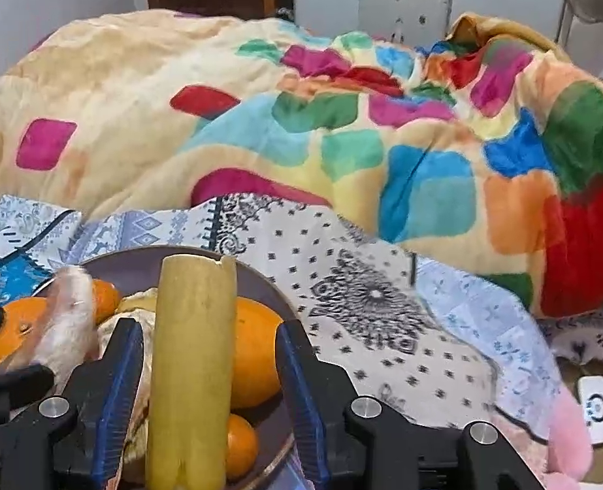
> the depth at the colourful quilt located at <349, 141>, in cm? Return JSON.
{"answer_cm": 48.8}
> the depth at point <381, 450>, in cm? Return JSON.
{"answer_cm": 6.9}
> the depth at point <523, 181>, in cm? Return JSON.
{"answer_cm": 44.6}
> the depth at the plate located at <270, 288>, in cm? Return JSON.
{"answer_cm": 25.8}
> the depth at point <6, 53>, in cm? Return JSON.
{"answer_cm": 120.1}
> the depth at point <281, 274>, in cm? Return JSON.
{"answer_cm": 33.8}
